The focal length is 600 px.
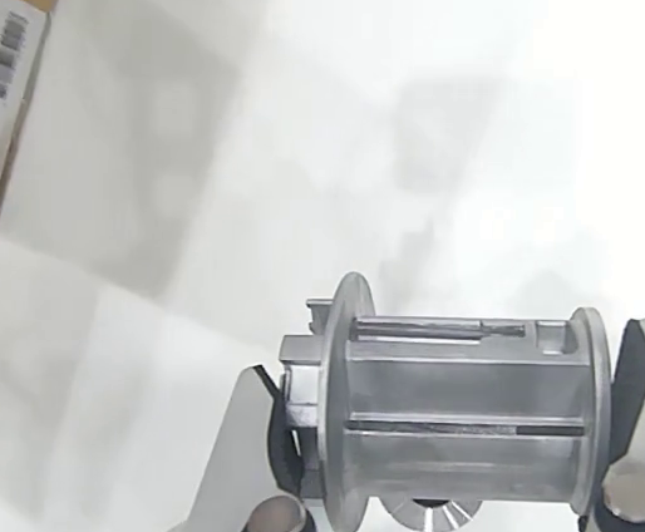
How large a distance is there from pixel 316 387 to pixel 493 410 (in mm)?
32

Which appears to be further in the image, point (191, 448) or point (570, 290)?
point (191, 448)

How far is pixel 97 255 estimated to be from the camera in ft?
0.950

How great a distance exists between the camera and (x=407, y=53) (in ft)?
0.777

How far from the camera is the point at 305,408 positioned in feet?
0.369

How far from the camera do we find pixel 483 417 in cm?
10.4

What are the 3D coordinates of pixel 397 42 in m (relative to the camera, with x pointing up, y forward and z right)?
(0.082, 0.238, 0.027)

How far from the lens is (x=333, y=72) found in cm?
24.7

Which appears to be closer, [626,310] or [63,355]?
[626,310]

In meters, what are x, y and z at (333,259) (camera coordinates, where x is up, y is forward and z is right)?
(-0.001, 0.252, 0.003)

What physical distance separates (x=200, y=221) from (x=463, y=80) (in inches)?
4.75

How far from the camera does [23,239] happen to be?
0.989 ft

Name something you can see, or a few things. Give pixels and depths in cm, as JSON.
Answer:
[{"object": "silver metal spool", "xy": [462, 418], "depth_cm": 10.6}]

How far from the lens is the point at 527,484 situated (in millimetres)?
104

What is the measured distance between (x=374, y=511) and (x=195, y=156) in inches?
6.49

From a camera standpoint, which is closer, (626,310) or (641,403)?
(641,403)

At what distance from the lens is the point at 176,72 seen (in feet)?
0.888

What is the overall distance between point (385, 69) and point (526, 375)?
166 mm
